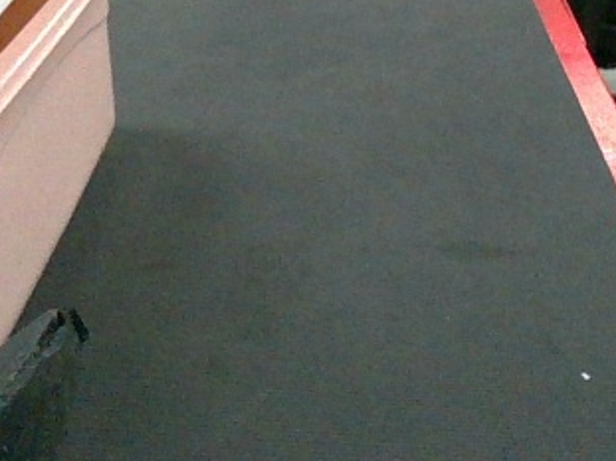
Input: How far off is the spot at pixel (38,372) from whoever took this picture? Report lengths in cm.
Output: 9.3 cm
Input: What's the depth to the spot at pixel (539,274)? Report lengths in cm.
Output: 45.0 cm
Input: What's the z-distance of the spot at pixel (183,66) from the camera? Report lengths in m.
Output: 0.683 m
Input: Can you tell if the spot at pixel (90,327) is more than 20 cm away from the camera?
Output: yep
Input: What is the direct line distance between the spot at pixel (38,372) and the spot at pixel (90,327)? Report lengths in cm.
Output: 33.7 cm
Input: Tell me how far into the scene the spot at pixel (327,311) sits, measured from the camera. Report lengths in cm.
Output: 42.8 cm
